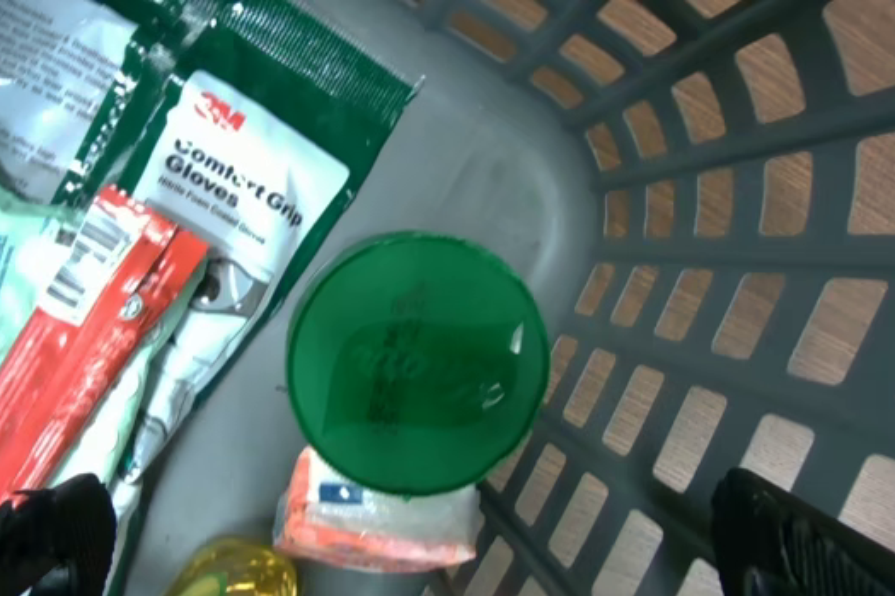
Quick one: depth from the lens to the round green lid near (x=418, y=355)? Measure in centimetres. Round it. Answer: 13 cm
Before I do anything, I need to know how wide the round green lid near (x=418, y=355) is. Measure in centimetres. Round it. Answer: 6 cm
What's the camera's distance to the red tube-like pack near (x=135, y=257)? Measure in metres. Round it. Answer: 0.16 m
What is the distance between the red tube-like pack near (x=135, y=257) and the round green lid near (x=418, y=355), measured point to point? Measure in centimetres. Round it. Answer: 9 cm
